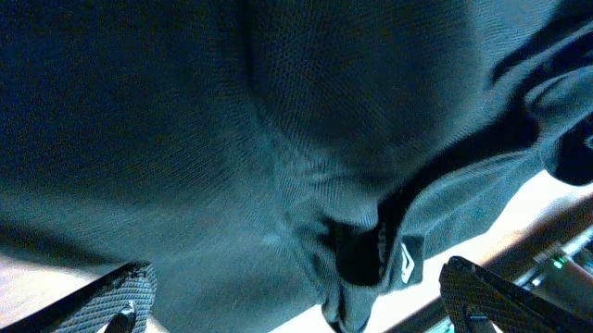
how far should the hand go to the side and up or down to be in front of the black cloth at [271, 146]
Left 9 millimetres, up 33 millimetres.
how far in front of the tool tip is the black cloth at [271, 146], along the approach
26 millimetres.
